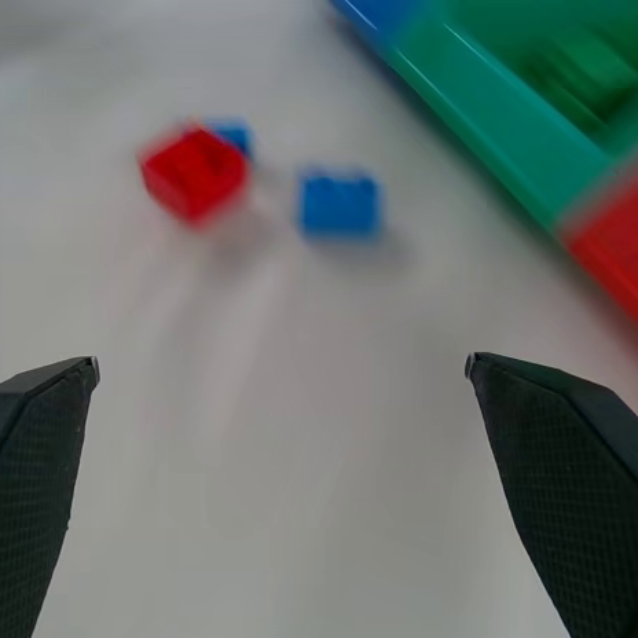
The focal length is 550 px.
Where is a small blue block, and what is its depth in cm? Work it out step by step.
Location: (338, 206)
Edge pixels: (300, 205), (379, 207)
Size in pixels = √((379 - 300)² + (207 - 205)²) = 79 px
Physical size ≈ 3.2 cm
Distance = focal length · physical size / size in pixels = 550 · 3.2 / 79 = 22.3 cm
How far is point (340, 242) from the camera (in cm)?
22.6
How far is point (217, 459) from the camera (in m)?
0.179
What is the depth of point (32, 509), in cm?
7.2
